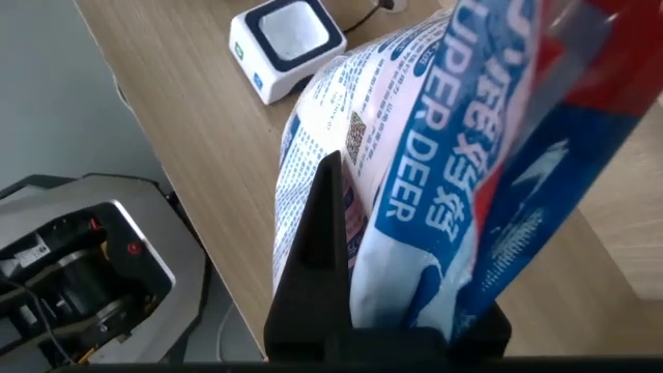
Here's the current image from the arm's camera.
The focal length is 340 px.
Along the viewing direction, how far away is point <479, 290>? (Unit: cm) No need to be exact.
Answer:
6
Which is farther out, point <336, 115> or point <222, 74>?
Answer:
point <222, 74>
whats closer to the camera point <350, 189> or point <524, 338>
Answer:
point <350, 189>
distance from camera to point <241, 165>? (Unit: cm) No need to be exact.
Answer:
40
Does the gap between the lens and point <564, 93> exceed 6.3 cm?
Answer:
no
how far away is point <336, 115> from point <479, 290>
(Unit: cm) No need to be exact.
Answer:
7
